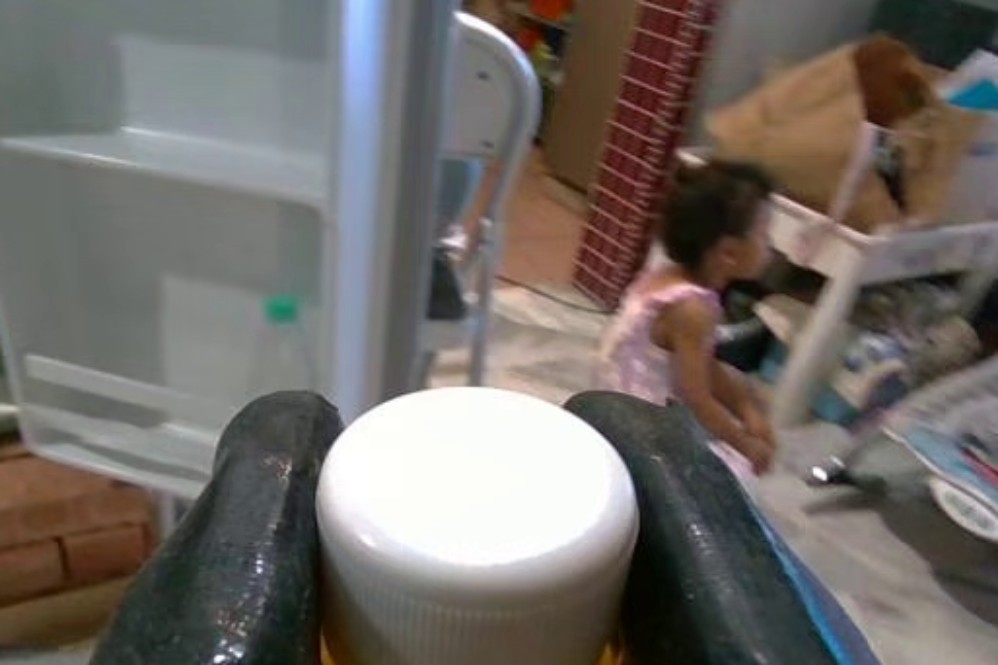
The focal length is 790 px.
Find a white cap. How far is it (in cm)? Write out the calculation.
Position in the image: (481, 514)
Edges: (323, 560), (627, 560)
Span in the image = 627 − 323 = 304 px
Physical span ≈ 2.6 cm
Depth = focal length × physical span / span in the image = 790 × 2.6 / 304 = 6.8 cm
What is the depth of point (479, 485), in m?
0.071
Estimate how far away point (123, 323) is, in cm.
83.0
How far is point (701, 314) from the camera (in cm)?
130.0
